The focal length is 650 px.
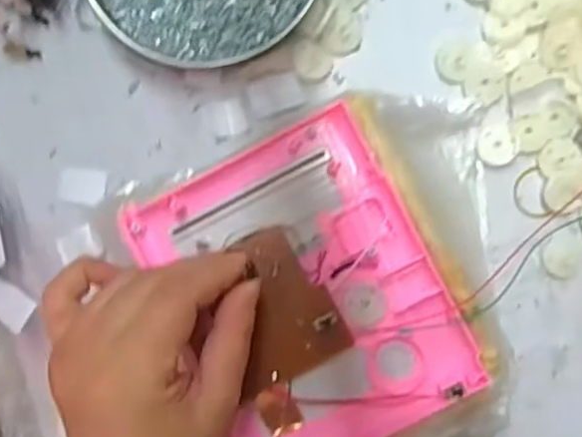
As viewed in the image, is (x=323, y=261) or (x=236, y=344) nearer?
(x=236, y=344)

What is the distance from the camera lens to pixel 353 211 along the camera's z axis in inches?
13.53

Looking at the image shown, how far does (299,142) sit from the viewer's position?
33.9cm

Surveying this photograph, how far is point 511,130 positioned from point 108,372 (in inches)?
9.66

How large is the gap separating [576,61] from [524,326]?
149 millimetres

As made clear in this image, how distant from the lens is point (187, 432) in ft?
0.857

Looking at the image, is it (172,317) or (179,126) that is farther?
(179,126)

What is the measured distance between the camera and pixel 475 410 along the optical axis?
1.088 ft

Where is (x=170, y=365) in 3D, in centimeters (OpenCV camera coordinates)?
(-4.8, 5.9, 25.9)

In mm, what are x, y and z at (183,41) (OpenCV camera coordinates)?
(-59, -99, 367)

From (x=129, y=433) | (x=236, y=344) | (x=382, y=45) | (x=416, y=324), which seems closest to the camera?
(x=129, y=433)

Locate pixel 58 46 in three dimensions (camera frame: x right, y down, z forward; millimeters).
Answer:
(-134, -99, 383)

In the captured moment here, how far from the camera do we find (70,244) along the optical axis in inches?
14.84

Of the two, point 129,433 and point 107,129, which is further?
point 107,129

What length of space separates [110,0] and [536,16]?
23.6 centimetres

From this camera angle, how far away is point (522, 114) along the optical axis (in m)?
0.357

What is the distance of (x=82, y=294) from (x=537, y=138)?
25.3cm

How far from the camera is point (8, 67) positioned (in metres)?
0.385

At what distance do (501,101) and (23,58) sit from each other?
10.71 inches

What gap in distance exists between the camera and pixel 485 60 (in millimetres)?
358

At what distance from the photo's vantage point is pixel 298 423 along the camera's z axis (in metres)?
0.340

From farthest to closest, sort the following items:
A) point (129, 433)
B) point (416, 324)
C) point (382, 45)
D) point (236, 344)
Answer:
point (382, 45)
point (416, 324)
point (236, 344)
point (129, 433)
